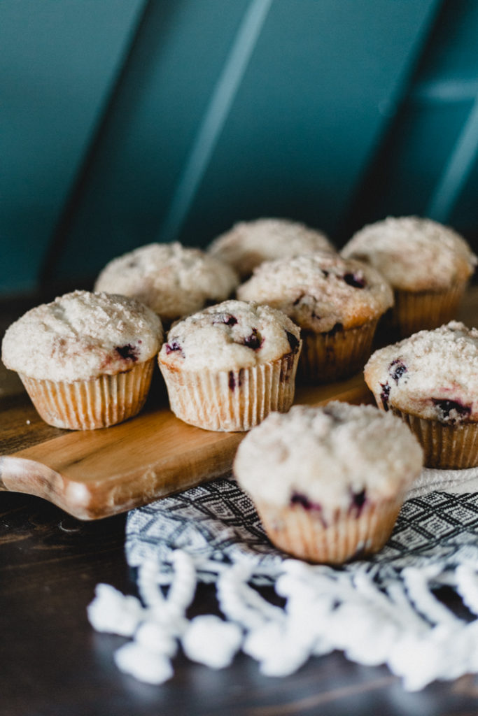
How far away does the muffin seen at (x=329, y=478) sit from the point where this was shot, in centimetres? Somewhere near 44.3 cm.
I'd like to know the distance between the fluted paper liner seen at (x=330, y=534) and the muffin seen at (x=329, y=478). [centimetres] They're about 2.8 cm apart.
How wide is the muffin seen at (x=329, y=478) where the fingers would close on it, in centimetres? It measures about 7.6 cm.
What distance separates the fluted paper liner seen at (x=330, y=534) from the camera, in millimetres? Depth: 455 mm.
